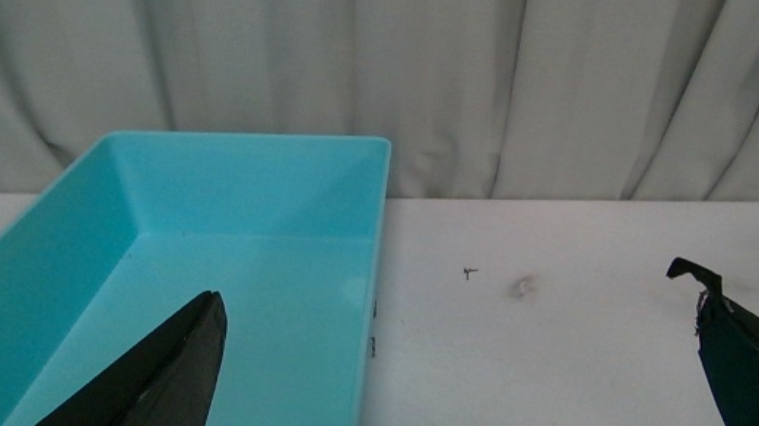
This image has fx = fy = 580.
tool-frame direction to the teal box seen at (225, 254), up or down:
down
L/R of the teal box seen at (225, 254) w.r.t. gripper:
left
